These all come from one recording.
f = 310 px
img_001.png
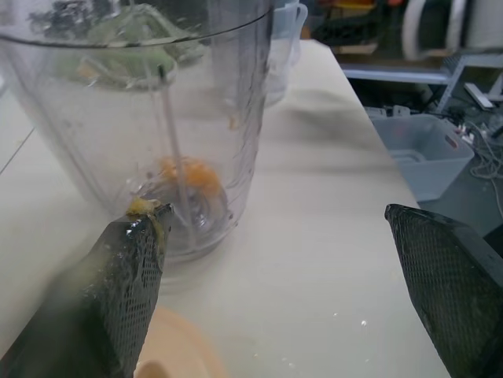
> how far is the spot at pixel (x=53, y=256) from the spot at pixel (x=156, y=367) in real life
12.7 centimetres.
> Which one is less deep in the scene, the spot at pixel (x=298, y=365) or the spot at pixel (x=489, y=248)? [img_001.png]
The spot at pixel (x=489, y=248).
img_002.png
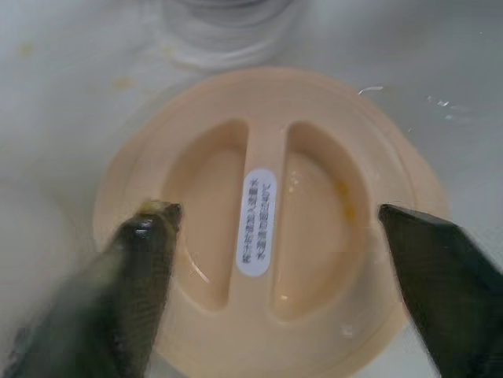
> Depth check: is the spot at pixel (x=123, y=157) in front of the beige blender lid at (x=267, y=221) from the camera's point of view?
No.
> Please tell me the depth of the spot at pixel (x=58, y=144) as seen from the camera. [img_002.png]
16.5 centimetres.
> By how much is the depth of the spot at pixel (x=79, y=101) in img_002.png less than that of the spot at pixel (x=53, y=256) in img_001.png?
6.1 centimetres.
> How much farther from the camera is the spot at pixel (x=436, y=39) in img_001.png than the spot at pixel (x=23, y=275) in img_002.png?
15.7 centimetres.
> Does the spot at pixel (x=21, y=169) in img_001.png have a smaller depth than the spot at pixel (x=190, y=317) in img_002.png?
No.
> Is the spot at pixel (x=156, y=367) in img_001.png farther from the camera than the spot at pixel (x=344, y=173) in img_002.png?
Yes.
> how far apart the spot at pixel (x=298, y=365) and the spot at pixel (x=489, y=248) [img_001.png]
15.0 centimetres.
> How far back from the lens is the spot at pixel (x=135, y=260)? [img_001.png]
6.9 centimetres.
